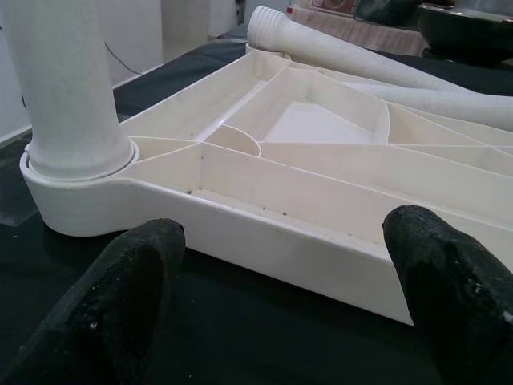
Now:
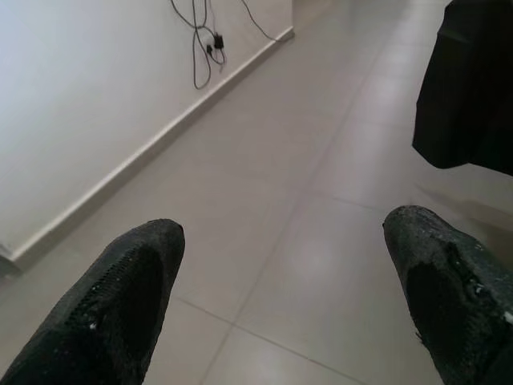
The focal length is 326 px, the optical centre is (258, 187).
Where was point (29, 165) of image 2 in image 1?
out of view
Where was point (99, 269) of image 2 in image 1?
on the gripper
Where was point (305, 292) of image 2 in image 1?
hidden
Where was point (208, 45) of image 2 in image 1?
hidden
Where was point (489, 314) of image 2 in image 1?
on the gripper
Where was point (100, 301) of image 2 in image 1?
on the gripper
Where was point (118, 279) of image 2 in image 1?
on the gripper
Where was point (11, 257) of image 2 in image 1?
out of view
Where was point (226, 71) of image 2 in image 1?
hidden
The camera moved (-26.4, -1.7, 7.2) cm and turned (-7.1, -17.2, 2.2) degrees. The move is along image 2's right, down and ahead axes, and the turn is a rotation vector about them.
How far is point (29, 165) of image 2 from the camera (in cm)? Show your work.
In image 1: out of view, so can't triangulate
Depth ≈ 91.6 cm
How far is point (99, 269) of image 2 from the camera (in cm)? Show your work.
In image 1: it moves with the camera, so can't triangulate
Depth ≈ 7.0 cm
